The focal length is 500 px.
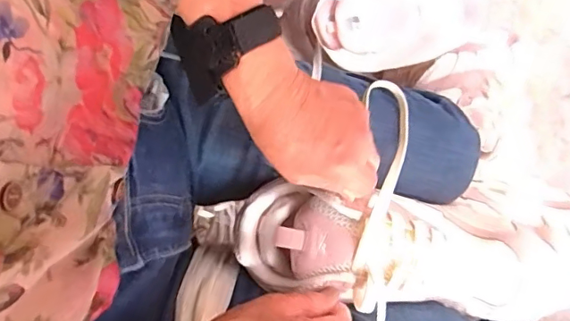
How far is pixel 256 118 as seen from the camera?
1.079 ft

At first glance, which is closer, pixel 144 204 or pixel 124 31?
pixel 124 31

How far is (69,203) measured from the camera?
0.231 metres

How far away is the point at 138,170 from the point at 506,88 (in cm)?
51.0

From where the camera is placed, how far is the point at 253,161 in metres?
0.439

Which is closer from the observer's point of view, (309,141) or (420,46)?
(309,141)

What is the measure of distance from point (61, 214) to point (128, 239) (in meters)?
0.105

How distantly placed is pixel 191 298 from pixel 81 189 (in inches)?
7.93

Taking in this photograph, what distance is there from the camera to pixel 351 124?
1.106 feet

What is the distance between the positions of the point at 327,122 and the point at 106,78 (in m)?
0.142

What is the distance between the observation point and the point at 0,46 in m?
0.187

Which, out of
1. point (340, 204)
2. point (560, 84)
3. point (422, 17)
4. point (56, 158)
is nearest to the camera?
point (56, 158)

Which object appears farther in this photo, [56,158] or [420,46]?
[420,46]

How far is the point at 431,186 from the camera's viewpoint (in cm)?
43.0

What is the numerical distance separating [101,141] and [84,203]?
0.131 feet

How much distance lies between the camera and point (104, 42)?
25.8cm

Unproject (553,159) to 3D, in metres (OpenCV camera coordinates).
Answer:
(0.468, -0.003, 0.895)

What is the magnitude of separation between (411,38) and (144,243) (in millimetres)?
510

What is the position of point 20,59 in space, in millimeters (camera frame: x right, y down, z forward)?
(-105, -40, 196)

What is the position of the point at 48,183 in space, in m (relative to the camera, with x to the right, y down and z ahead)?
(-0.108, 0.010, 0.228)

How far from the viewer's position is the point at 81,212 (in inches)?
9.23

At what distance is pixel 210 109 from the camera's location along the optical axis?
43.0cm

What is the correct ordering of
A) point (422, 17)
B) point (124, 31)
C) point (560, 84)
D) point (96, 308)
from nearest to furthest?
point (124, 31) → point (96, 308) → point (422, 17) → point (560, 84)
